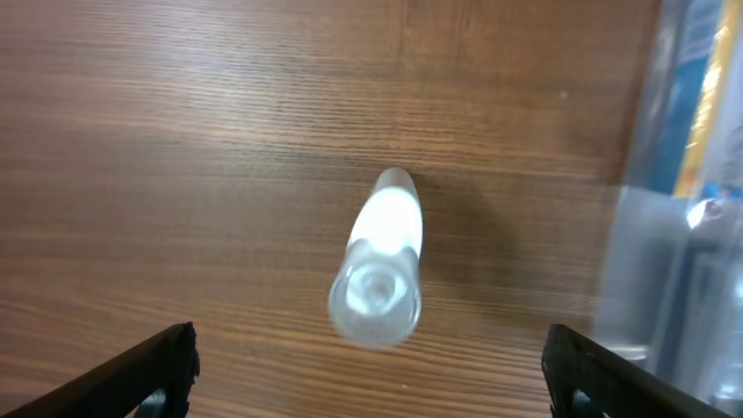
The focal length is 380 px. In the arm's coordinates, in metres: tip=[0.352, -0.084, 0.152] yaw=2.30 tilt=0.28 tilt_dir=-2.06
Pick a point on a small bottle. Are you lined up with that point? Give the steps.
Small bottle: at (375, 292)
Going straight down, the gripper lands at: (377, 303)
Gap right in the picture ≈ -0.001 m
Gap up in the picture ≈ 0.003 m
Picture right, in the arm's axes = (cos(yaw), sin(yaw)) = (cos(2.30), sin(2.30)) = (-0.666, 0.746)
Picture up, in the arm's axes = (-sin(yaw), cos(yaw)) = (-0.746, -0.666)
Move = gap right × picture right + gap up × picture up = -0.001 × (-0.666, 0.746) + 0.003 × (-0.746, -0.666) = (-0.002, -0.003) m
New position = tip + move = (0.352, -0.084) + (-0.002, -0.003) = (0.350, -0.087) m
Distance to move = √((-0.002)² + (-0.003)²) = 0.004 m
Lined up (within 0.02 m)? 0.004 < 0.02, so yes
